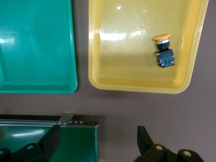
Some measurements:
Fingertips: closer than 400mm to the yellow tray at pixel (135, 74)? (Y/N)
=> Y
how much the gripper must go left-right, up-down and front-back for touching the yellow-capped button at pixel (164, 50) (mm)?
=> It needs 150mm right, 117mm up and 170mm forward.
Please report the left/right offset of the green tray at pixel (33, 44) from the gripper. Measure in mm.
=> Something like 195mm left.
Forward distance along the approach axis, fingertips to the green tray at pixel (33, 44) (mm)?
=> Approx. 214mm.
I'm the arm. In my wrist camera, how far is the green tray at pixel (33, 44) above or below where I'm pointing (mm)?
=> Estimate: 139mm up.
